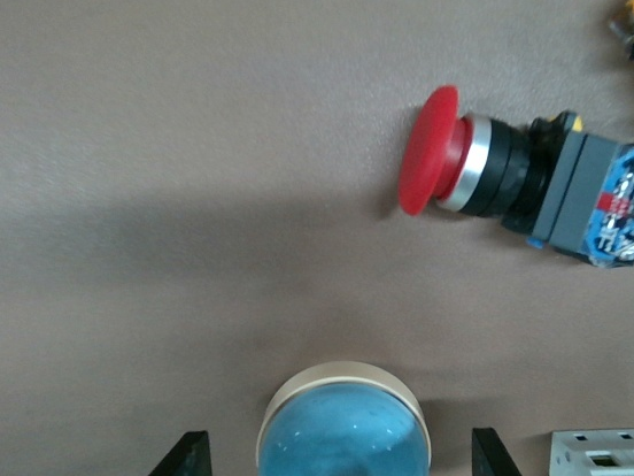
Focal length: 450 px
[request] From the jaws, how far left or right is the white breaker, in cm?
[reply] 9.1 centimetres right
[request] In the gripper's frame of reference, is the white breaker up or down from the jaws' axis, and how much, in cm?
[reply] 0.3 centimetres down
